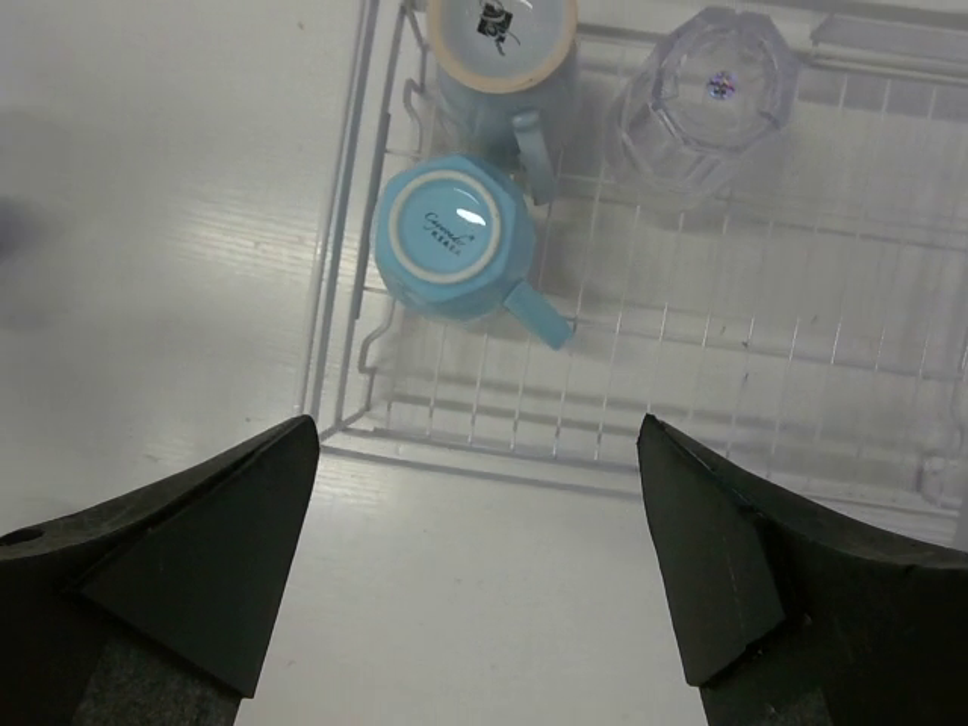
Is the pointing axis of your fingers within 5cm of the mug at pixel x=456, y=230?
yes
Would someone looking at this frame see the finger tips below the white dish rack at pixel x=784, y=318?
Yes.
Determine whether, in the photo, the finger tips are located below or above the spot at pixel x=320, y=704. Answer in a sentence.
The finger tips appear above the spot at pixel x=320, y=704 in the photo.
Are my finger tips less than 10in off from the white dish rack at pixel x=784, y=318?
no
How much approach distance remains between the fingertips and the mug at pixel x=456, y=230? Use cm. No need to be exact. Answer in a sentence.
The approach-axis offset between the TCP and the mug at pixel x=456, y=230 is 12cm.
